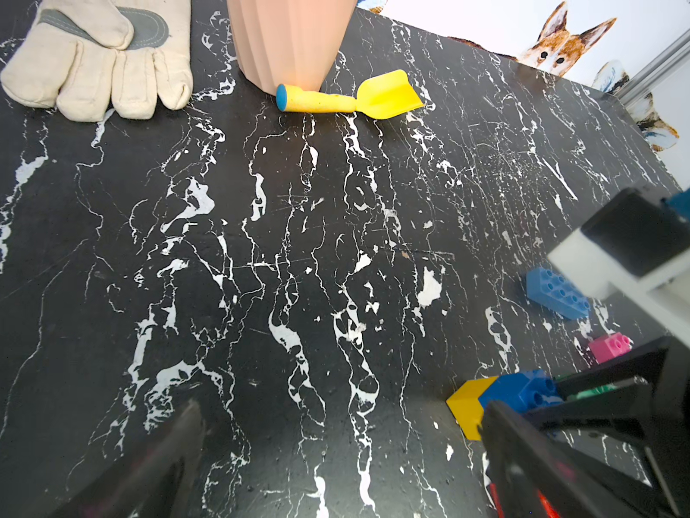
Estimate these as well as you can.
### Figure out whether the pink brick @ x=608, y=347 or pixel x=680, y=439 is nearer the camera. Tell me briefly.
pixel x=680, y=439

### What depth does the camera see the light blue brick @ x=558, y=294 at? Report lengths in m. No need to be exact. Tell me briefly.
Close to 0.32 m.

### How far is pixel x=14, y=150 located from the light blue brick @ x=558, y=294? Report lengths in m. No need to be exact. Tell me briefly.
Just about 0.52 m.

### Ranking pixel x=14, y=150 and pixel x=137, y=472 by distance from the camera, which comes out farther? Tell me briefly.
The farther one is pixel x=14, y=150.

